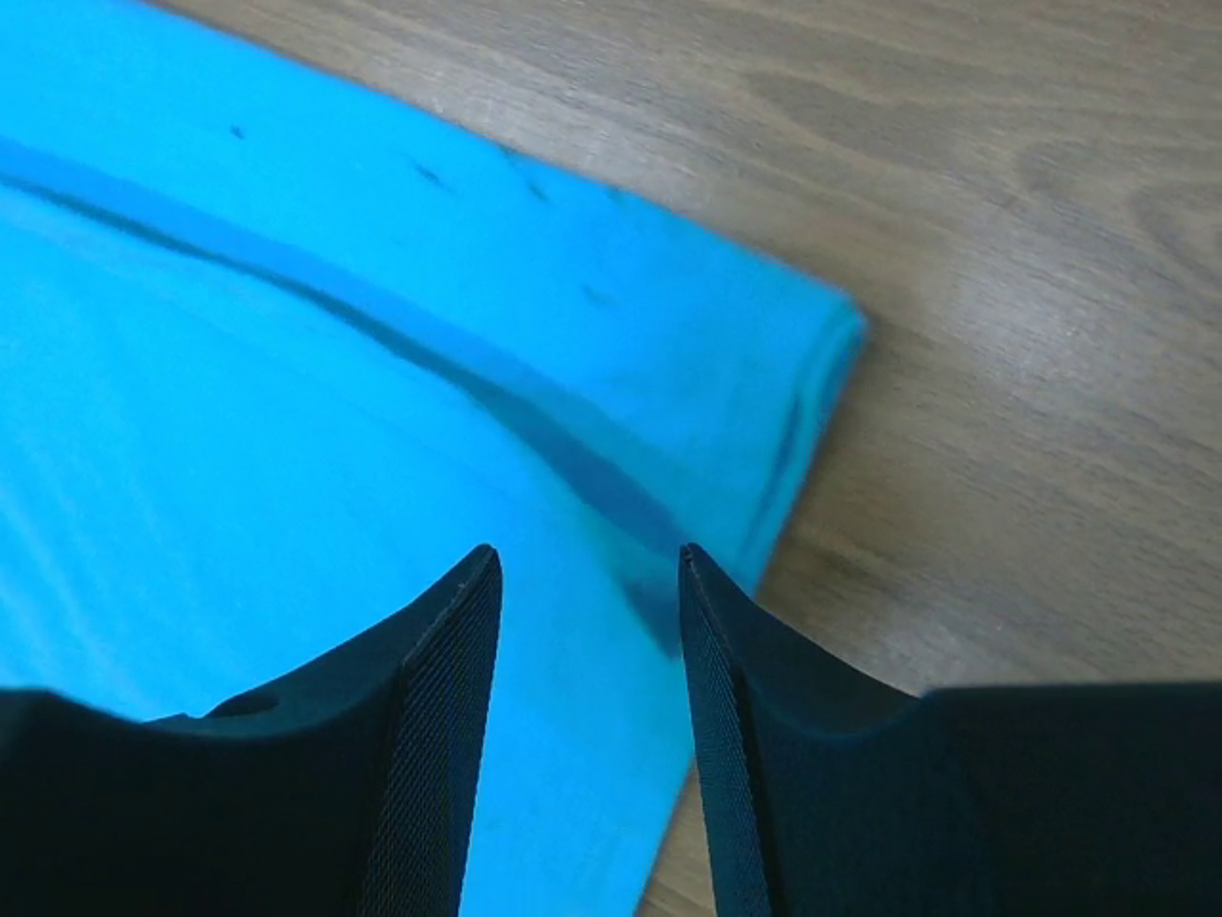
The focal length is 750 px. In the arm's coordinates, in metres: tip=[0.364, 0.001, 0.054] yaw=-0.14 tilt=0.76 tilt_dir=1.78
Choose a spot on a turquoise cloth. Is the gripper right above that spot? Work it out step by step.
Turquoise cloth: at (329, 342)
Going straight down, the gripper lands at: (638, 517)
Error right in the picture ~ -0.087 m
Error up in the picture ~ 0.043 m
Picture right, in the arm's axes = (cos(yaw), sin(yaw)) = (cos(-0.14), sin(-0.14)) = (0.990, -0.140)
Picture up, in the arm's axes = (-sin(yaw), cos(yaw)) = (0.140, 0.990)
Move = error right * picture right + error up * picture up = -0.087 * (0.990, -0.140) + 0.043 * (0.140, 0.990) = (-0.080, 0.055) m
Target = tip + move = (0.364, 0.001) + (-0.080, 0.055) = (0.284, 0.056) m
Distance to move = sqrt((-0.080)**2 + 0.055**2) = 0.097 m
Lined up (within 0.02 m)? 0.097 >= 0.02, so no
